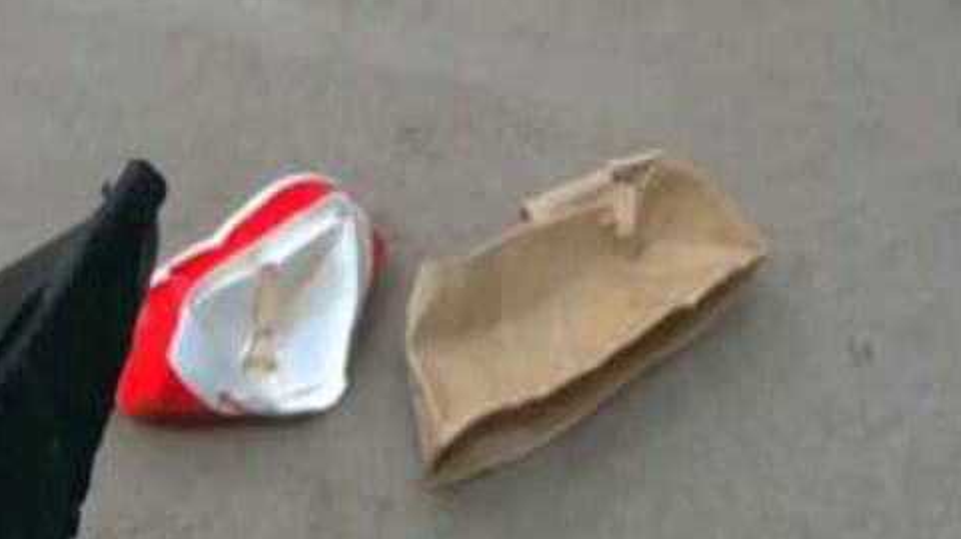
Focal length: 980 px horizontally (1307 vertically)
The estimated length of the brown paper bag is 19.3 centimeters.
